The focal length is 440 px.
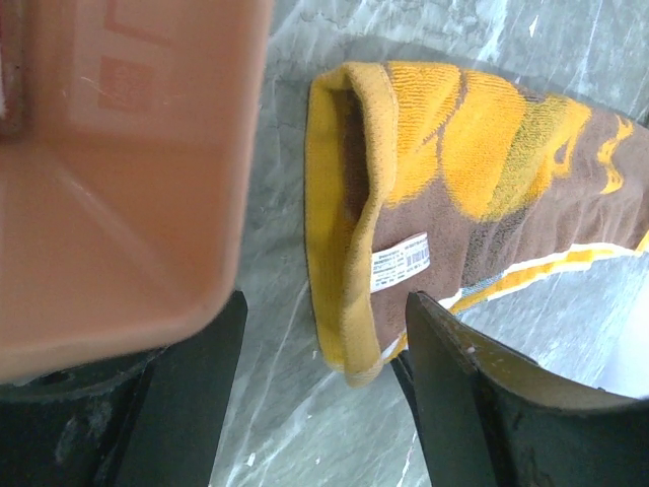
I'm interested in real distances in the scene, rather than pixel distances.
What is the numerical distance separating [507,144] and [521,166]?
2.3cm

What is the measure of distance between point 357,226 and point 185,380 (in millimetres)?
79

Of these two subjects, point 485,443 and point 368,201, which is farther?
point 368,201

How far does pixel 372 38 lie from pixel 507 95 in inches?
3.10

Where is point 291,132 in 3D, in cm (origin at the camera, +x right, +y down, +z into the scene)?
(-1.1, -3.7, 14.5)

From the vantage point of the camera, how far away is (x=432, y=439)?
0.101 m

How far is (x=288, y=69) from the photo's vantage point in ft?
0.447

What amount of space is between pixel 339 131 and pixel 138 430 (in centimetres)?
10.7

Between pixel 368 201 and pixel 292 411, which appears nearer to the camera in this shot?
pixel 368 201

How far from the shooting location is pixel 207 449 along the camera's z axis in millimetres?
111

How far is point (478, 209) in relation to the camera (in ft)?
0.729

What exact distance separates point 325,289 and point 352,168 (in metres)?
0.048

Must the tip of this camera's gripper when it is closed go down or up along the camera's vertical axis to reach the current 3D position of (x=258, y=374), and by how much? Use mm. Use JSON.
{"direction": "down", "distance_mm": 34}

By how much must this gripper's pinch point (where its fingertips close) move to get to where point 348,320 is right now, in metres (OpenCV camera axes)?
(0.009, 0.009, 0.006)

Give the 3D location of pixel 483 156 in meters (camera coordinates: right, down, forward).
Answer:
(0.076, -0.041, 0.206)

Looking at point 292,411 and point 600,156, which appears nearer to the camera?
point 292,411

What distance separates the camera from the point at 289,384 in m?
0.188

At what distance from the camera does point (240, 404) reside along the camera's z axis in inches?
6.82

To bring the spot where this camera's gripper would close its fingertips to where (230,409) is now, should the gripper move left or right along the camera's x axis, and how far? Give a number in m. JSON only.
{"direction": "left", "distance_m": 0.035}

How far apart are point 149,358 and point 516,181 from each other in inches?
8.32

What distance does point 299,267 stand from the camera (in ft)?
0.553

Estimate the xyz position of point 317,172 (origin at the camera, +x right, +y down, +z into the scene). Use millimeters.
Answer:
(-2, -24, 152)

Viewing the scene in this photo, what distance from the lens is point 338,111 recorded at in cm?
14.5

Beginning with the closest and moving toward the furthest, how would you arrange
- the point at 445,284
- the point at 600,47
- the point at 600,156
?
the point at 445,284 < the point at 600,47 < the point at 600,156

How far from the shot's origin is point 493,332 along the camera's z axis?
1.062 feet

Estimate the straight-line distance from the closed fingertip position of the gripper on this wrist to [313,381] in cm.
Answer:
6.7

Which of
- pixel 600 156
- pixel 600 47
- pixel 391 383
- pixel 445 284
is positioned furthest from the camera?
pixel 600 156
